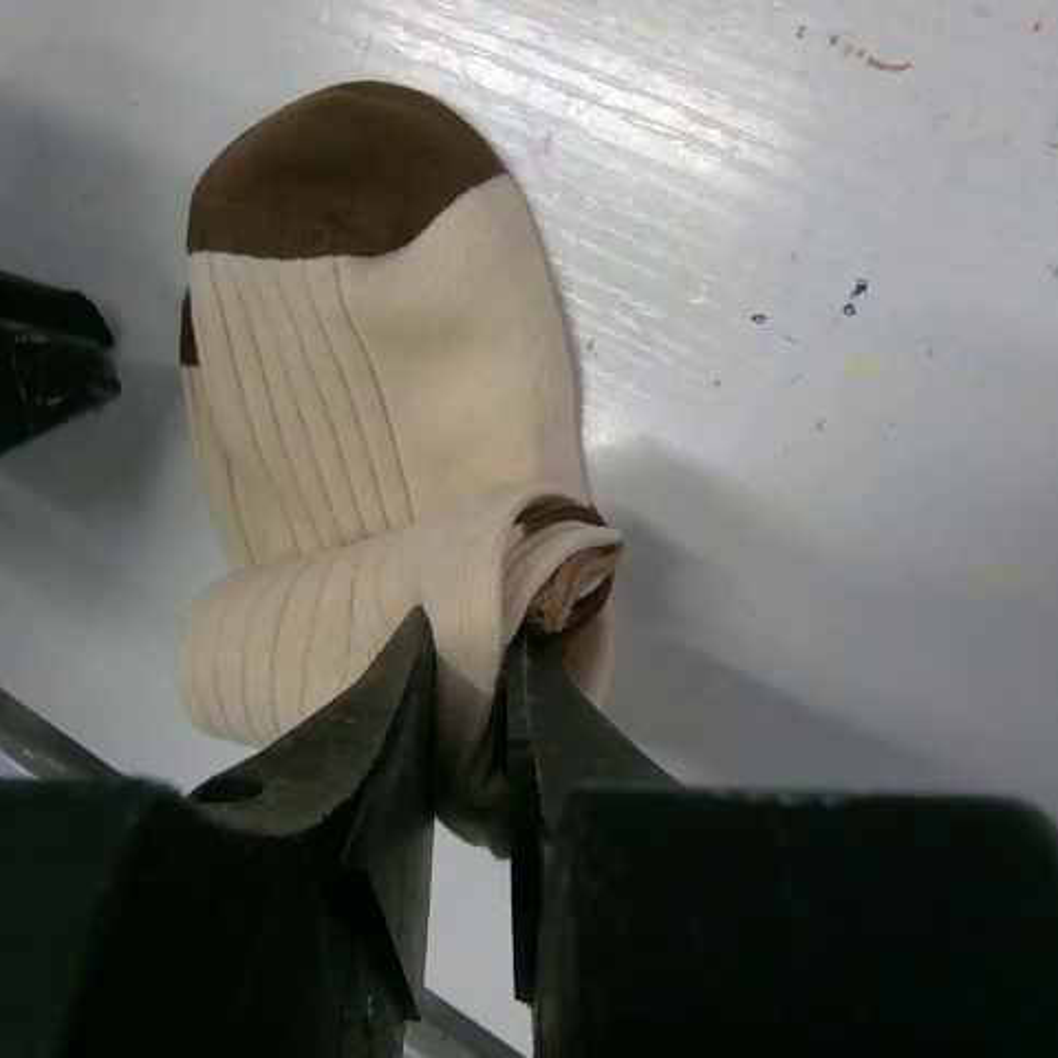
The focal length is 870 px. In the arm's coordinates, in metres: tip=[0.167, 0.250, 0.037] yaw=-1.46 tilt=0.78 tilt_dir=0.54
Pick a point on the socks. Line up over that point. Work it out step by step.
Socks: at (360, 375)
Going straight down, the gripper lands at: (543, 589)
Error right in the image: about -0.034 m
Error up in the image: about 0.043 m
Image right, in the arm's axes = (cos(yaw), sin(yaw)) = (cos(-1.46), sin(-1.46)) = (0.111, -0.994)
Image up, in the arm's axes = (-sin(yaw), cos(yaw)) = (0.994, 0.111)
Move = error right * image right + error up * image up = -0.034 * (0.111, -0.994) + 0.043 * (0.994, 0.111) = (0.039, 0.039) m
Goal = tip + move = (0.167, 0.250) + (0.039, 0.039) = (0.206, 0.289) m
Distance to move = sqrt(0.039^2 + 0.039^2) = 0.055 m
Lined up already (within 0.02 m)? 0.055 >= 0.02, so no
